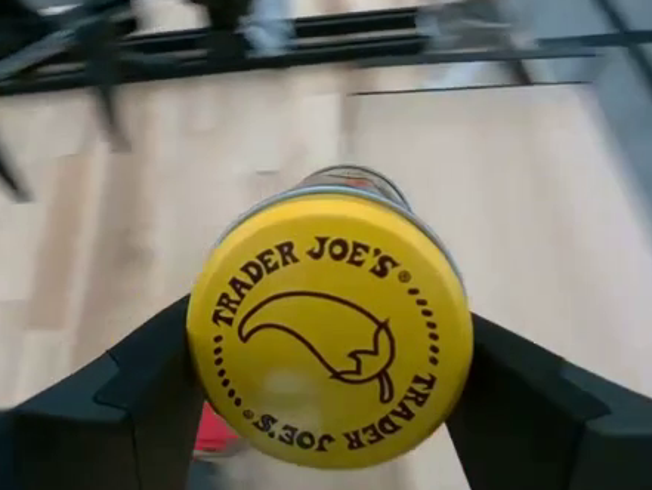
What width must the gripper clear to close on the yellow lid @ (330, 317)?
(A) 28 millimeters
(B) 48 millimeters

B

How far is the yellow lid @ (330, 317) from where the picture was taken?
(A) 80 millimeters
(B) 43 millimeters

A

